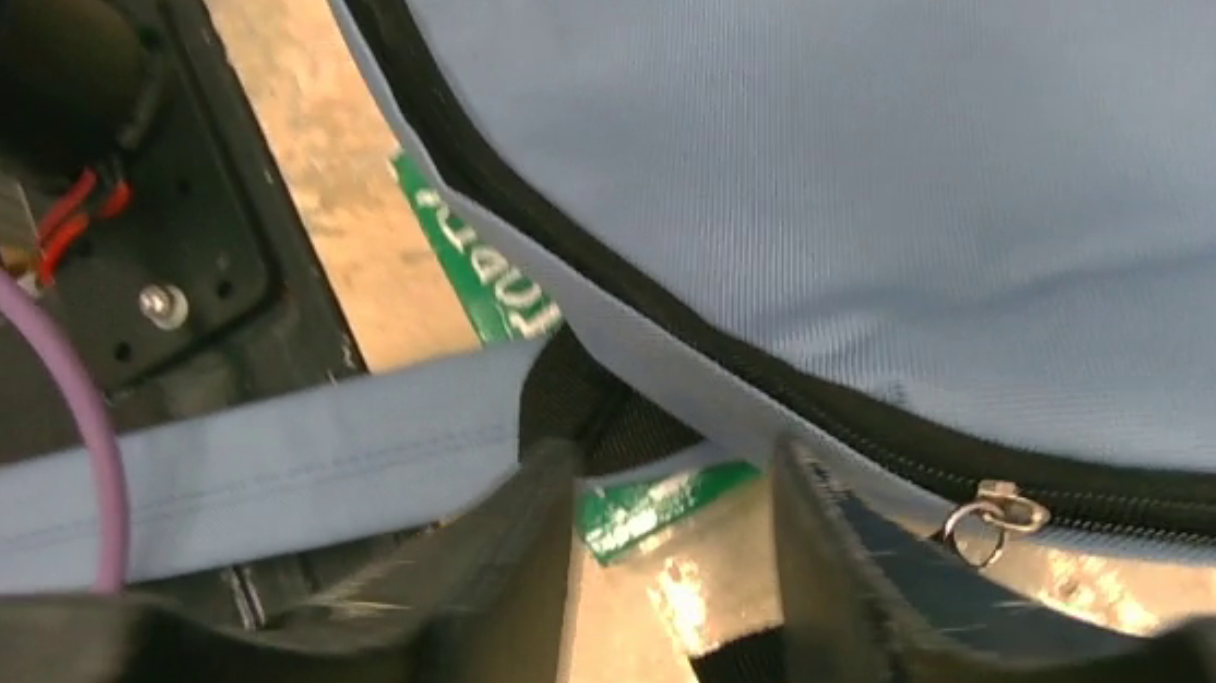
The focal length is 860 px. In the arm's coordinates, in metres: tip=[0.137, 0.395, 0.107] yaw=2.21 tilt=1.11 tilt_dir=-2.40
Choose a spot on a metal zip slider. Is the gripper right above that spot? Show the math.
Metal zip slider: at (992, 520)
Where the gripper would land: (734, 488)
Offset right in the picture ≈ 0.052 m
Offset up in the picture ≈ -0.012 m
Picture right, in the arm's axes = (cos(yaw), sin(yaw)) = (cos(2.21), sin(2.21)) = (-0.597, 0.803)
Picture up, in the arm's axes = (-sin(yaw), cos(yaw)) = (-0.803, -0.597)
Move = offset right · picture right + offset up · picture up = 0.052 · (-0.597, 0.803) + (-0.012) · (-0.803, -0.597) = (-0.021, 0.049) m
Goal = tip + move = (0.137, 0.395) + (-0.021, 0.049) = (0.116, 0.444) m
Length of the move = √((-0.021)² + 0.049²) = 0.053 m
Lined up (within 0.02 m)? 0.053 ≥ 0.02, so no
